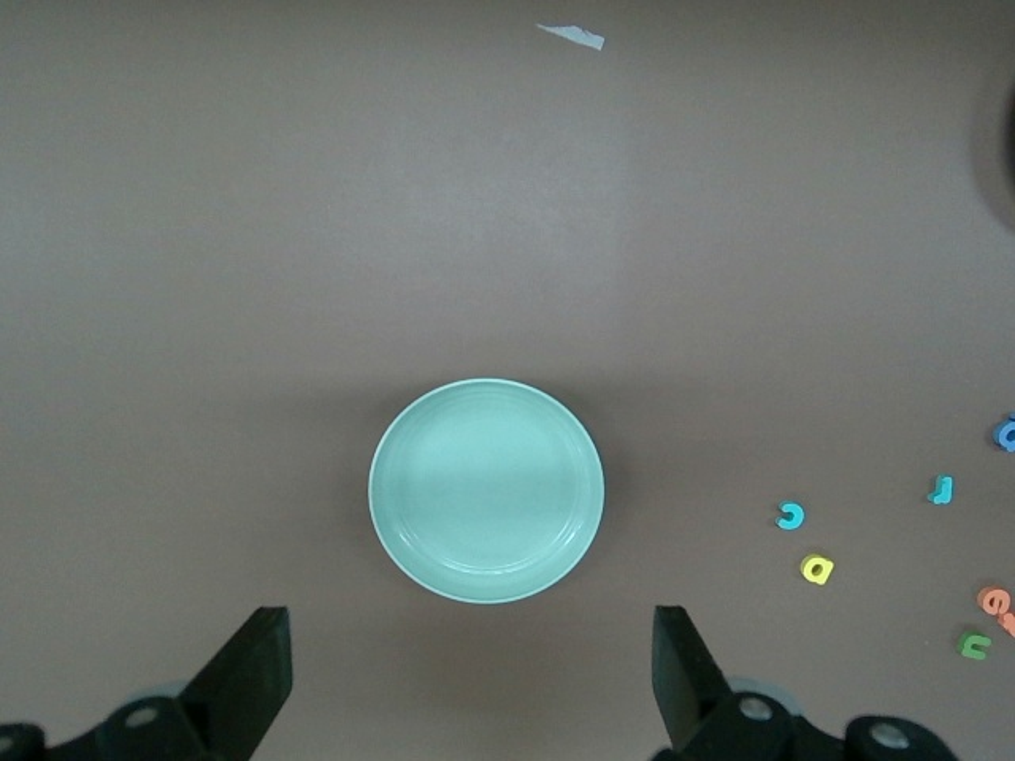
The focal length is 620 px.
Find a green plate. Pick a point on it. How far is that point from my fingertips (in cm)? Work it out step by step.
Where the fingertips would meet: at (473, 619), depth ≈ 16.4 cm
Green plate: at (484, 474), depth ≈ 53.3 cm
Forward = object depth - fingertip depth = 53.3 - 16.4 = 36.9 cm
Right of the fingertips ≈ -1.4 cm
Down from the fingertips ≈ 1.3 cm
Distance = √(forward² + right² + down²) = √(36.9² + (-1.4)² + 1.3²) = 36.9 cm
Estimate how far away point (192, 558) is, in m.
0.542
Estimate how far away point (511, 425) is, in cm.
52.5
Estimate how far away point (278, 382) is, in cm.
51.9
